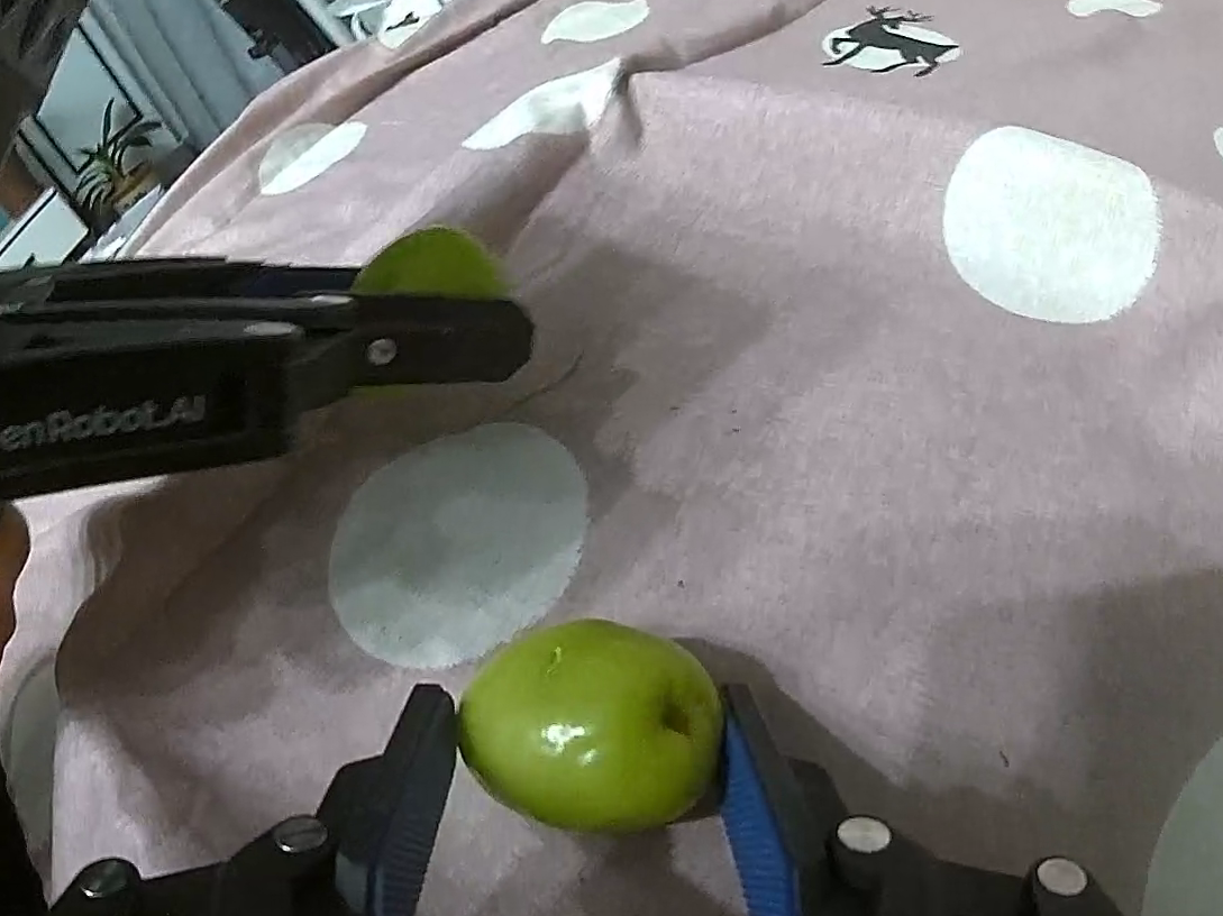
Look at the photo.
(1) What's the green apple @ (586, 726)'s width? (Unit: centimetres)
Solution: Somewhere near 4.3 centimetres.
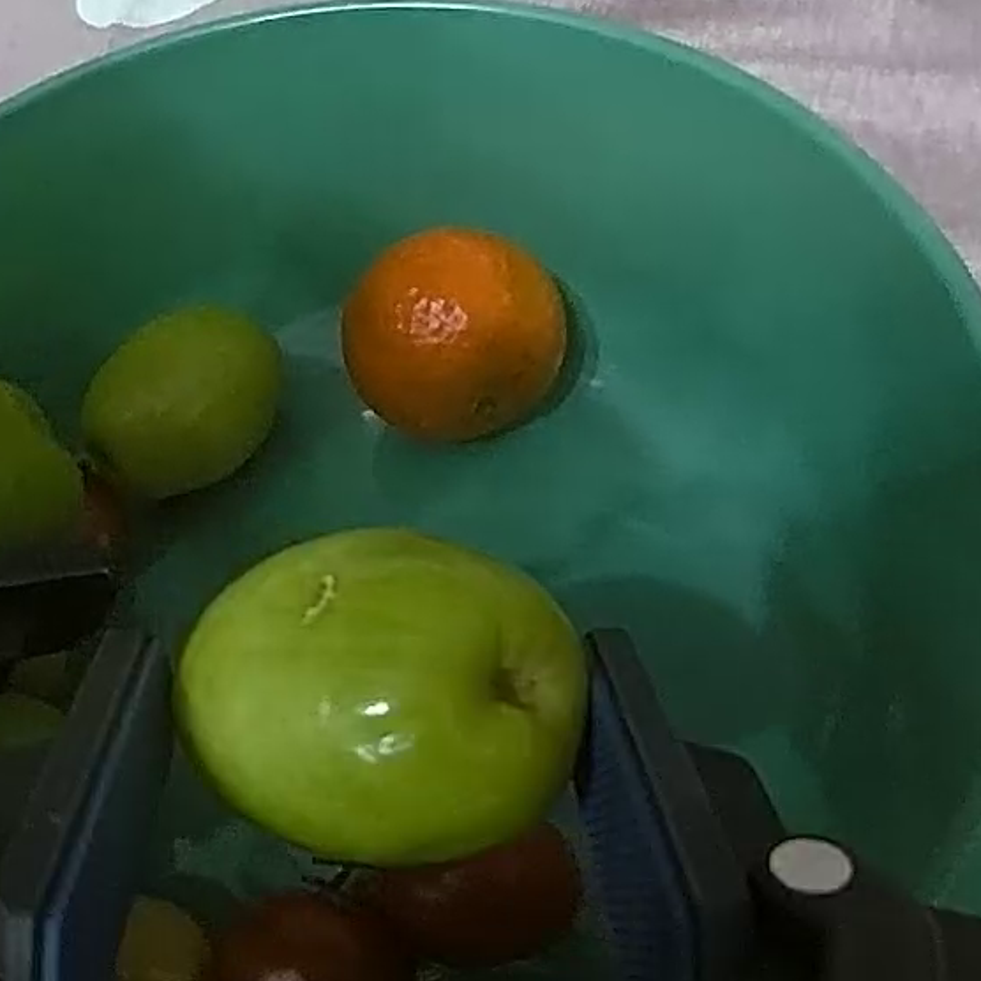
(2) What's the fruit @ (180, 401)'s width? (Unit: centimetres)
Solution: Somewhere near 4.3 centimetres.
